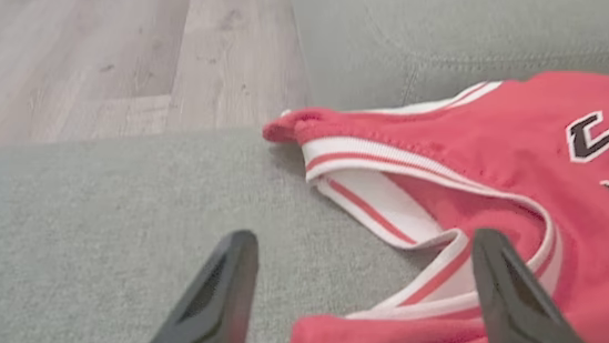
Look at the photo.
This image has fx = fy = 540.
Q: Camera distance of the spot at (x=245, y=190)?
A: 25.0 centimetres
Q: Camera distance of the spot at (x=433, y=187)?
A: 20.9 centimetres
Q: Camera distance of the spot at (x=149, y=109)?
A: 106.8 centimetres
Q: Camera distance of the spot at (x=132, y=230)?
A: 23.3 centimetres
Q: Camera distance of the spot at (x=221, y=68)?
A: 119.7 centimetres
